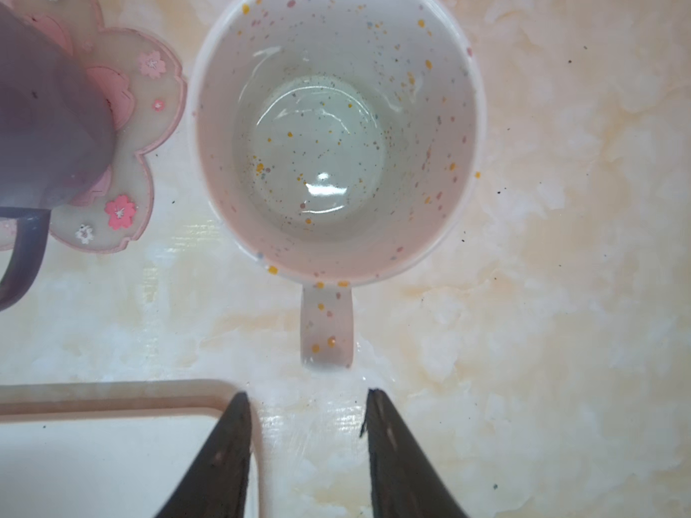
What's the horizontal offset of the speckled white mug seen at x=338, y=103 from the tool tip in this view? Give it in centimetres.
Measured left/right from the fingertips, the speckled white mug seen at x=338, y=103 sits 1.8 centimetres right.
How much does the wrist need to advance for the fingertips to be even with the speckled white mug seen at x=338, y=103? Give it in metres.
Looking down the gripper's axis, the fingertips are behind the speckled white mug seen at x=338, y=103 by 0.141 metres.
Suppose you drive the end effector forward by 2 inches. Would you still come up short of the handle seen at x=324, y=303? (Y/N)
N
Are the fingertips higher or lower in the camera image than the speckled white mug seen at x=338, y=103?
The fingertips are lower in the camera image.
